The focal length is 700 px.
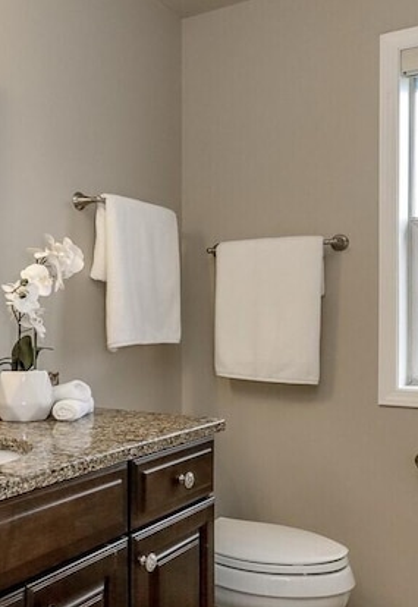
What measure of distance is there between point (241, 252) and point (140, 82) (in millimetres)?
724

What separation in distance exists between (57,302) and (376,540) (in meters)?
1.36

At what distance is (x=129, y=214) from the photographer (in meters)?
2.30

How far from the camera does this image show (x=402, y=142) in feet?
8.16

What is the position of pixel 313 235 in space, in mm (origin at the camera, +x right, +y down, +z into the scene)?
(358, -238, 2571)

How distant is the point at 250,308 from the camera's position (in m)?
2.59

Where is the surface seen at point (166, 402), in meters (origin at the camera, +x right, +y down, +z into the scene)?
(-0.17, 0.39, 2.73)

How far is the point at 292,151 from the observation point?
2.64 meters

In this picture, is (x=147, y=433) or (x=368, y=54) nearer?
(x=147, y=433)

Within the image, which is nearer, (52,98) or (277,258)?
(52,98)

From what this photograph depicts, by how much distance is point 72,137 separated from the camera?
2.20 m

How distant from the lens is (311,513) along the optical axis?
257cm

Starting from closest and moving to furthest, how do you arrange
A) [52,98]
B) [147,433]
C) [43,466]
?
1. [43,466]
2. [147,433]
3. [52,98]

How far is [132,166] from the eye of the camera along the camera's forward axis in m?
2.51

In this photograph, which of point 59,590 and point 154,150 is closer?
point 59,590

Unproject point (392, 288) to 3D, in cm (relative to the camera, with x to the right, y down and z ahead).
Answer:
(61, -5, 247)

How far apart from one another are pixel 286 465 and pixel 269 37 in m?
1.59

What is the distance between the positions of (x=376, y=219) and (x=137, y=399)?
1.04m

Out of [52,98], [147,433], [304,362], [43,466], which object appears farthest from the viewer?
[304,362]

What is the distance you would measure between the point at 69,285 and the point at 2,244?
33 cm

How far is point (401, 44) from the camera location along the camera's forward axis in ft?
8.12

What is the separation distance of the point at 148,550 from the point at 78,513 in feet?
0.98

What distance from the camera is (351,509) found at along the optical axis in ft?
8.23
